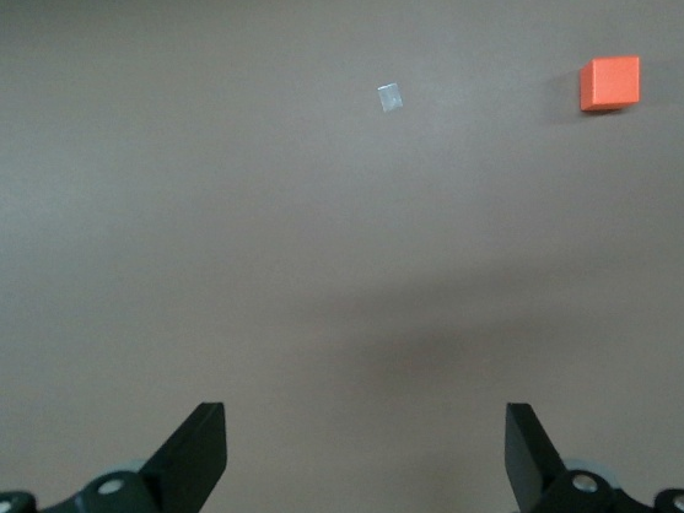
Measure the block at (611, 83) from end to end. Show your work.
True size ~ 6.1 cm
Edge pixels: (580, 83), (639, 83)
Apparent size = 639 - 580 = 59 px
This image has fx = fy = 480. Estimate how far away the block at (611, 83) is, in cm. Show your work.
Depth = focal length * true size / apparent size = 480 * 6.1 / 59 = 49.6 cm
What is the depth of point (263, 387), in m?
0.64
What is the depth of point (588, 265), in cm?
57.8
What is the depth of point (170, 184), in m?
0.61
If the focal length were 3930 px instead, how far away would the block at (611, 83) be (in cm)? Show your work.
Depth = focal length * true size / apparent size = 3930 * 6.1 / 59 = 406.3 cm
